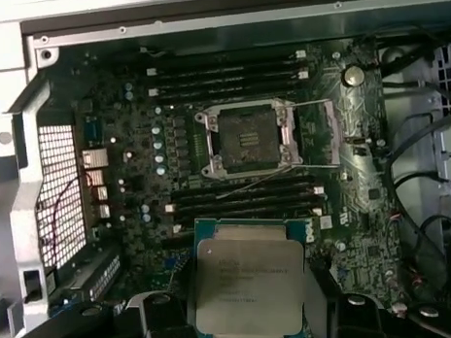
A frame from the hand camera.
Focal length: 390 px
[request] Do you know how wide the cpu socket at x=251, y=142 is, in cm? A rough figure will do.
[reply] 9 cm
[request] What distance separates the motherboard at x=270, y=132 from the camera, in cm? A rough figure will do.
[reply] 39 cm
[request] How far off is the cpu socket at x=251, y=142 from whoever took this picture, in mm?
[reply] 392 mm
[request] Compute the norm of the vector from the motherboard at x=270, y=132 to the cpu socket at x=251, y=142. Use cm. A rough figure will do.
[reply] 2 cm
